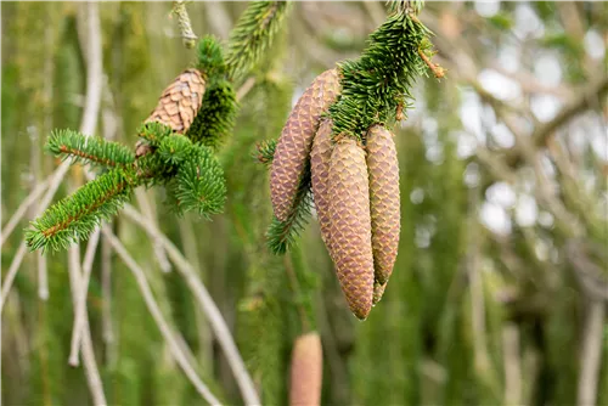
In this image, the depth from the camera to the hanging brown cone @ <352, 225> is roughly 25 inches.
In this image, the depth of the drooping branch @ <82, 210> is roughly 28 inches.
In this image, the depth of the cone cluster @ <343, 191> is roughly 25 inches.
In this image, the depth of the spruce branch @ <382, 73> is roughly 27 inches.
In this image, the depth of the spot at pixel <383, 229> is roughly 26 inches.
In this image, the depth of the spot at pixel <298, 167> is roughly 27 inches.
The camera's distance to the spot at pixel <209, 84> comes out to 32 inches.
